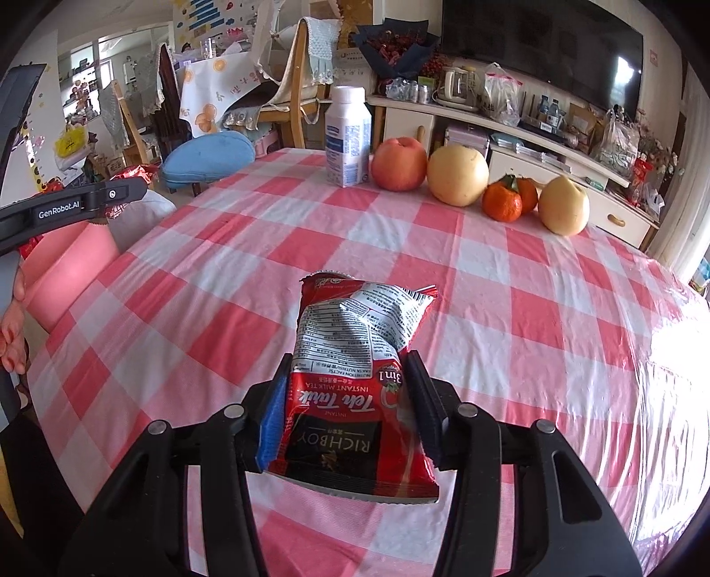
Operator: Quick one: depth of the point at (x=502, y=221)? Measure in centimetres.
Robot: 30
Operator: please estimate depth for the point at (x=444, y=295)
Measure in centimetres.
Robot: 21
Operator: Checking: how far is the point at (x=161, y=329) from the point at (x=444, y=295)? Measure in centimetres.
Robot: 24
Operator: How far is the point at (x=194, y=485) located from the point at (x=461, y=390)? Measure in centimetres.
Robot: 18
Operator: How far from the point at (x=502, y=221) is the point at (x=373, y=432)? Measure in centimetres.
Robot: 31
Operator: Quick one: depth of the point at (x=461, y=390)? Measure in centimetres.
Robot: 16
Operator: Which is farther from the spot the photo was taken from, the point at (x=194, y=485) or the point at (x=140, y=339)?
Robot: point at (x=140, y=339)
